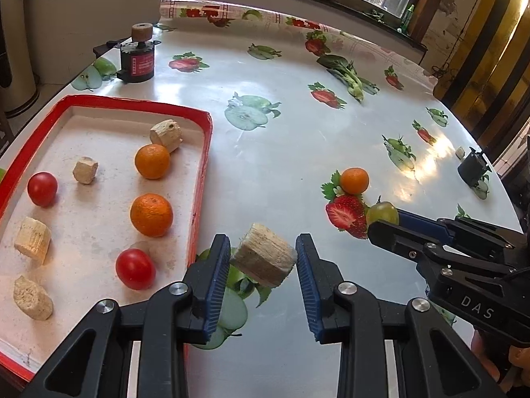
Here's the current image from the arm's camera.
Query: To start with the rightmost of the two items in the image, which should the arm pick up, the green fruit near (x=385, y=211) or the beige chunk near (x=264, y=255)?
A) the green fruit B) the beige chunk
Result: A) the green fruit
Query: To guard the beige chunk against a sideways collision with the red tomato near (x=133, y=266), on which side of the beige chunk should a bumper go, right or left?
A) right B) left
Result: B) left
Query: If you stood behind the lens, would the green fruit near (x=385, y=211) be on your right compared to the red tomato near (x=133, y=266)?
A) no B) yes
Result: B) yes
